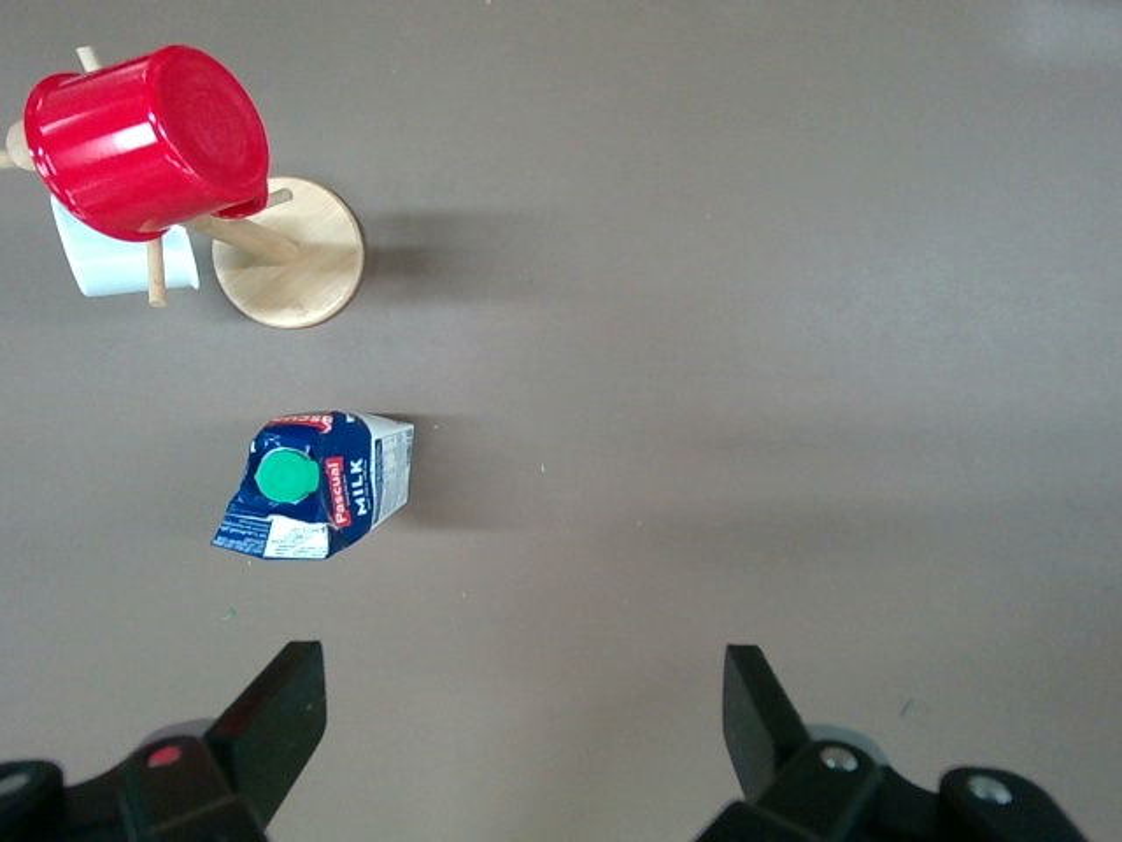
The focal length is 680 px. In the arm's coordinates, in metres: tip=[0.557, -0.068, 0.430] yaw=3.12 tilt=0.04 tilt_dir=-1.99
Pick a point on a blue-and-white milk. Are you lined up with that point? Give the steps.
Blue-and-white milk: at (316, 486)
Where the gripper would land: (548, 473)
Gap right in the image ≈ -0.134 m
Gap up in the image ≈ 0.019 m
Image right, in the arm's axes = (cos(yaw), sin(yaw)) = (cos(3.12), sin(3.12)) = (-1.000, 0.022)
Image up, in the arm's axes = (-sin(yaw), cos(yaw)) = (-0.022, -1.000)
Move = gap right × image right + gap up × image up = -0.134 × (-1.000, 0.022) + 0.019 × (-0.022, -1.000) = (0.134, -0.022) m
Target = tip + move = (0.557, -0.068) + (0.134, -0.022) = (0.691, -0.090) m
Length of the move = √(0.134² + (-0.022)²) = 0.136 m
Lined up (within 0.02 m)? 0.136 ≥ 0.02, so no
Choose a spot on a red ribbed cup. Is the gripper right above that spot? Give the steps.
Red ribbed cup: at (149, 141)
Where the gripper would land: (548, 473)
Gap right in the image ≈ -0.155 m
Gap up in the image ≈ 0.178 m
Image right, in the arm's axes = (cos(yaw), sin(yaw)) = (cos(3.12), sin(3.12)) = (-1.000, 0.022)
Image up, in the arm's axes = (-sin(yaw), cos(yaw)) = (-0.022, -1.000)
Move = gap right × image right + gap up × image up = -0.155 × (-1.000, 0.022) + 0.178 × (-0.022, -1.000) = (0.151, -0.181) m
Target = tip + move = (0.557, -0.068) + (0.151, -0.181) = (0.708, -0.249) m
Length of the move = √(0.151² + (-0.181)²) = 0.236 m
Lined up (within 0.02 m)? 0.236 ≥ 0.02, so no
